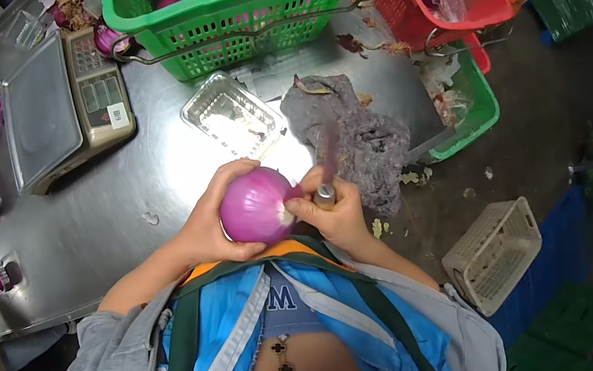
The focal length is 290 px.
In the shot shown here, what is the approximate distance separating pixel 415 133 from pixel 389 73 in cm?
16.1

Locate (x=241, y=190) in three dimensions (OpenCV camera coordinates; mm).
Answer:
(-58, 6, 295)

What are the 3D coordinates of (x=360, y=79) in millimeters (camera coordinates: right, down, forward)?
(152, -250, 630)

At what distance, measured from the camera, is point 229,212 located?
0.295 m

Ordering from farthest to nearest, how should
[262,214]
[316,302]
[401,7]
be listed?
[401,7]
[262,214]
[316,302]

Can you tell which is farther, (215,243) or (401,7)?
(401,7)

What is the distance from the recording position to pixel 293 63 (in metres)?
0.613

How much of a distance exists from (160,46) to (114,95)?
250 millimetres

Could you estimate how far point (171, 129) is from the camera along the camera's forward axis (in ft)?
1.882

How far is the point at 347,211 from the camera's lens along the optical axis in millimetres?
294

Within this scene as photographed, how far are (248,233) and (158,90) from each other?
1.557 ft

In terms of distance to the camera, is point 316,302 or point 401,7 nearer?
point 316,302

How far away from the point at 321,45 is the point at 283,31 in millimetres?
149

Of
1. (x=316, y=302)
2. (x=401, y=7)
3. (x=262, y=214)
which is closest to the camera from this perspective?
(x=316, y=302)

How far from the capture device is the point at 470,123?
999 millimetres

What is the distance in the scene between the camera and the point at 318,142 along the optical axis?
54.9cm

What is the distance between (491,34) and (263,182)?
6.445ft

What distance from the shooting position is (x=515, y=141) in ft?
5.892

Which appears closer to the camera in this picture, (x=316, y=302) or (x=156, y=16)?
(x=316, y=302)

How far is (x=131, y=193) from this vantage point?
564 millimetres

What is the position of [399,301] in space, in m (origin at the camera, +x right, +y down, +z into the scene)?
(0.104, 0.120, 0.262)

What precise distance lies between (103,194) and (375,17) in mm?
807

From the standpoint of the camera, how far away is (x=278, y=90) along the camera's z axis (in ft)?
1.975
